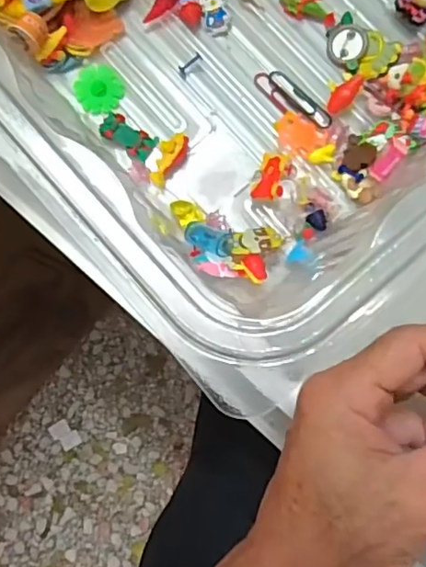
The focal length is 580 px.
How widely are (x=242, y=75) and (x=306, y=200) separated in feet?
0.296

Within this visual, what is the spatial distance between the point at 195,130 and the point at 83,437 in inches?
31.13

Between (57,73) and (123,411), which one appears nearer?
(57,73)

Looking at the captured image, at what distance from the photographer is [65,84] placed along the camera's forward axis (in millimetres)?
356

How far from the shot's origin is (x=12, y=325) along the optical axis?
26.70 inches

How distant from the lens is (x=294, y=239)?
333mm

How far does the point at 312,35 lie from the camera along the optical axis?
0.354 meters

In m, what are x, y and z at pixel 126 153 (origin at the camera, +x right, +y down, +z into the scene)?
(-0.052, -0.078, 0.344)

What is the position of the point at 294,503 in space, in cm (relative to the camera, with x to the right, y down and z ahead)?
(3.4, 9.0, 24.1)

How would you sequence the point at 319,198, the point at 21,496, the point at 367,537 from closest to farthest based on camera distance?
the point at 367,537 < the point at 319,198 < the point at 21,496

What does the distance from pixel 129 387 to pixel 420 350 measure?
83.6 centimetres

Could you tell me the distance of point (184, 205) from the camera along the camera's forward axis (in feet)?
1.104

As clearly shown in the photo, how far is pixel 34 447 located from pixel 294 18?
88.4 cm

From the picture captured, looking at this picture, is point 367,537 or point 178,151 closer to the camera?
point 367,537

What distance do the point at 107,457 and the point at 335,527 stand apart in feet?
2.775

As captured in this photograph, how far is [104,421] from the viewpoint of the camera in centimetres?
102.4

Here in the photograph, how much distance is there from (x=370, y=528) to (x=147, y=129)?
0.803ft

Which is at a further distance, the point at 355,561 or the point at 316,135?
the point at 316,135

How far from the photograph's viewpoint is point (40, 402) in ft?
3.361

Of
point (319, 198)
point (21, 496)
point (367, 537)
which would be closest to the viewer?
point (367, 537)

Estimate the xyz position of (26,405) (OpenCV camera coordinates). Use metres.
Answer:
(-0.324, 0.212, 1.013)

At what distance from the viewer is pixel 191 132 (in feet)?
1.138

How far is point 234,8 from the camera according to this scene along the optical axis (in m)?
0.352
